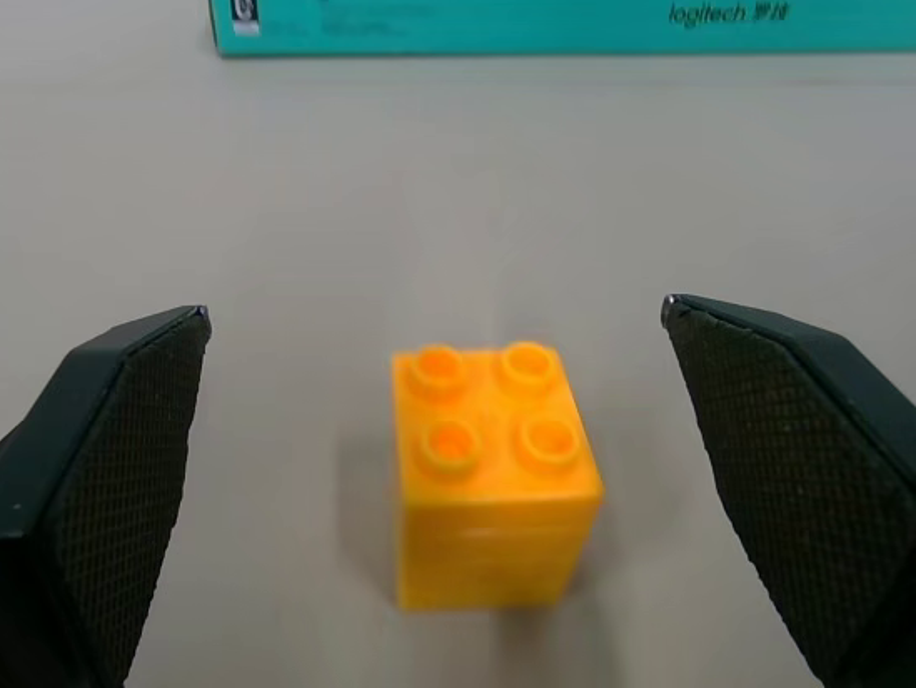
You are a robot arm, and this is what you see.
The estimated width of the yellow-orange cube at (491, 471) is 32 millimetres.
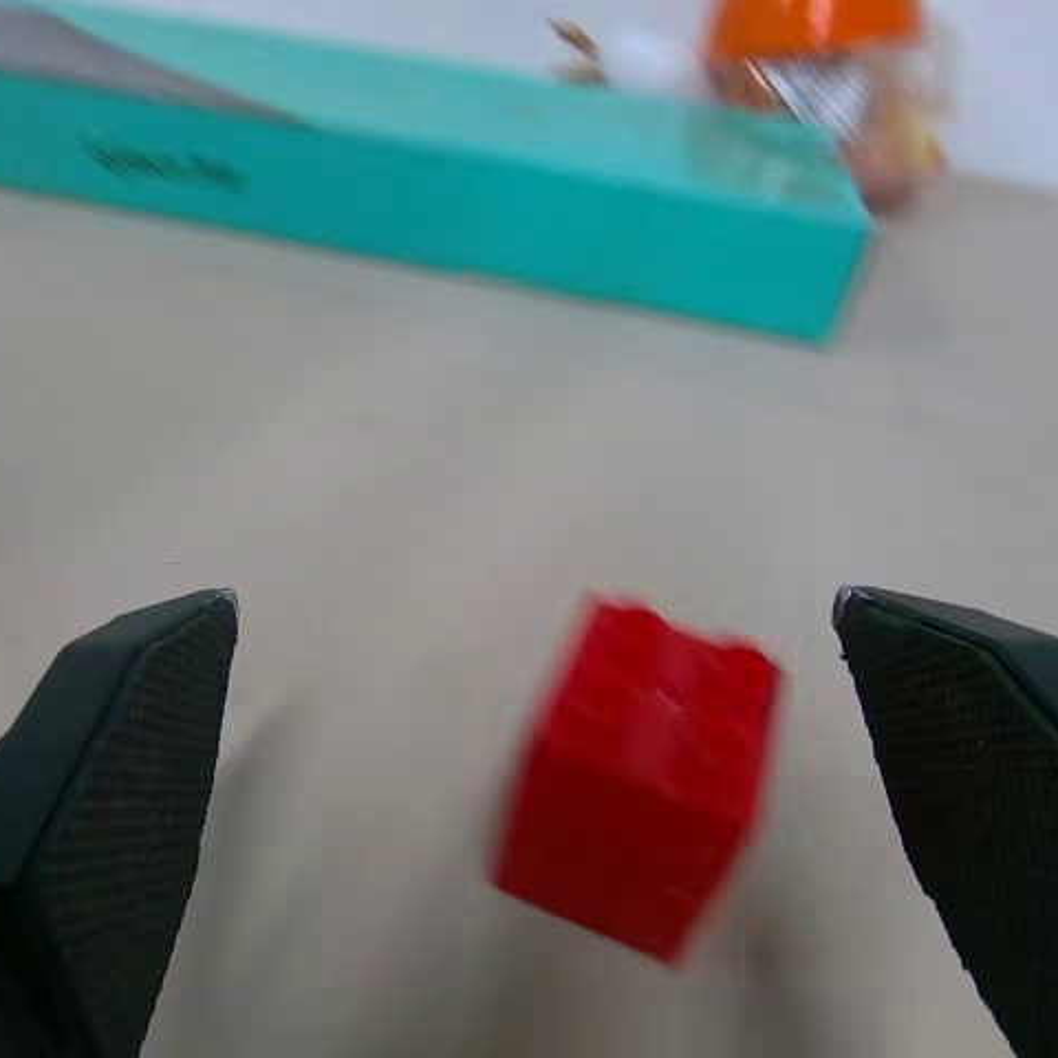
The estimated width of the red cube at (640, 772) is 27 millimetres.
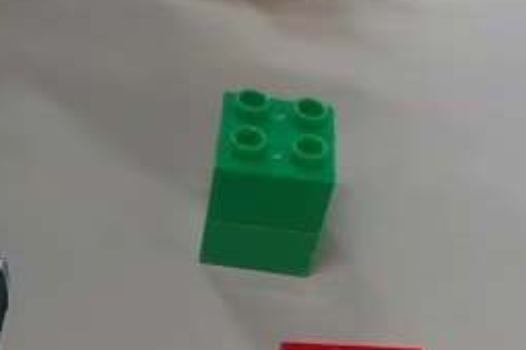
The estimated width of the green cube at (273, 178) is 30 millimetres.
